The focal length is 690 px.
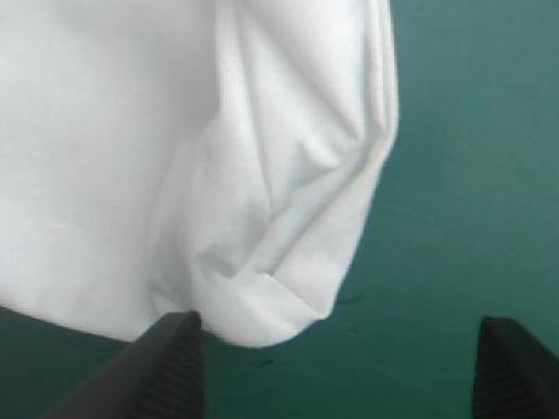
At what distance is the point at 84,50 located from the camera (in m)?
0.176

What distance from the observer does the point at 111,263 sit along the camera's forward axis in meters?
0.191

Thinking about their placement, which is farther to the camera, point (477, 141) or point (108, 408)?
point (477, 141)

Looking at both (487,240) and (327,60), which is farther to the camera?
(487,240)

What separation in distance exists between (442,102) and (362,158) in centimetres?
2.8

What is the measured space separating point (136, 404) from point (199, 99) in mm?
105

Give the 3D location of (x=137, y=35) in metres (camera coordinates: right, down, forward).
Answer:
(-0.035, -0.044, 0.175)

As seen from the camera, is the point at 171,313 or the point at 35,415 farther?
the point at 35,415

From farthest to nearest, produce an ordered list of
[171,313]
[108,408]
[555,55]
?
1. [555,55]
2. [171,313]
3. [108,408]

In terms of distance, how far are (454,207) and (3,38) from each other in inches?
4.96

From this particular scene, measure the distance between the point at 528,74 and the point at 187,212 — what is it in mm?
101

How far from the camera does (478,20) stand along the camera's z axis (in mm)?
181

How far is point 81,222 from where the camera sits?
18.8 cm

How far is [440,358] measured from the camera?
0.206 meters

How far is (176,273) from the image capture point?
0.546 feet

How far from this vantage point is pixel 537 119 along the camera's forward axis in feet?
0.618

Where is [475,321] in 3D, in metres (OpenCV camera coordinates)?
(0.058, 0.034, 0.204)

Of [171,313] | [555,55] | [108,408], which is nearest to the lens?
[108,408]

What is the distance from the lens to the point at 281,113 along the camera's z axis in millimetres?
153

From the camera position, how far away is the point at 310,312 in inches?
7.54

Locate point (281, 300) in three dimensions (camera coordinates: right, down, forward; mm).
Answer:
(1, 25, 189)

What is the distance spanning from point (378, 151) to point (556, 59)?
2.21 inches

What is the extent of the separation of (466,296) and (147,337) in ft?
0.391
